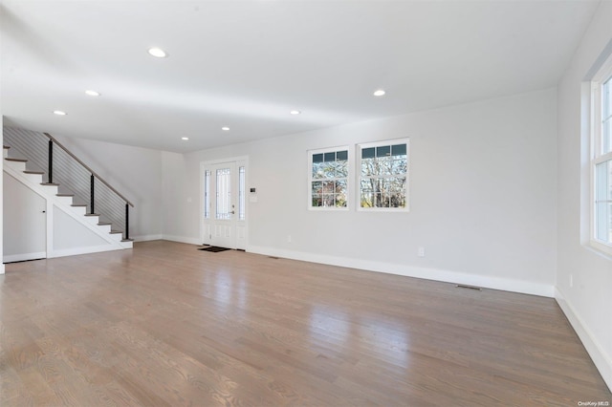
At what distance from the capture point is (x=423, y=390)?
1729 mm

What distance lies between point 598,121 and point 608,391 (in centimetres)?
208

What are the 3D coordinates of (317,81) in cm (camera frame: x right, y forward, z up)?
(14, 322, 143)

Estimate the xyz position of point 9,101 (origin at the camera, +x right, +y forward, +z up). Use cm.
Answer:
(-425, 392, 146)

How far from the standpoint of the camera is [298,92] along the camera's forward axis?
3.53 m

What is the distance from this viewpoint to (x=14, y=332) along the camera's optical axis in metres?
2.44

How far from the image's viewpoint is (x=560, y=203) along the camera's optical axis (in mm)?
3201

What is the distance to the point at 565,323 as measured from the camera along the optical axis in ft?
8.79

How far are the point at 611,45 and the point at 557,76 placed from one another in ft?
4.63

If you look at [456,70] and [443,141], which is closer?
[456,70]

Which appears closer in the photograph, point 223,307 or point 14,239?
point 223,307

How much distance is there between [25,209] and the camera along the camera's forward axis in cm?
539

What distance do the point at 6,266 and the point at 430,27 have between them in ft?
24.0

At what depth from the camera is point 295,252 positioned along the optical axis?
5629mm

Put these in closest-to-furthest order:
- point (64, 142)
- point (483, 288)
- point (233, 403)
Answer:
point (233, 403) < point (483, 288) < point (64, 142)

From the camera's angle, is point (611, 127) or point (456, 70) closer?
point (611, 127)

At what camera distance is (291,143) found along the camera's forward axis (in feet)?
18.7

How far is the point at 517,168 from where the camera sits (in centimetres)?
358

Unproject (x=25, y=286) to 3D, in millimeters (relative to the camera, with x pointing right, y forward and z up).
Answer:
(-3871, 3777, -1141)

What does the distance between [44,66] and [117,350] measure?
9.69 feet

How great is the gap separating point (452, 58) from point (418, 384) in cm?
283

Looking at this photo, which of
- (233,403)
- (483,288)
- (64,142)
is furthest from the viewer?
(64,142)

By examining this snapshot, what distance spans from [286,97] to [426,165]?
7.67 feet
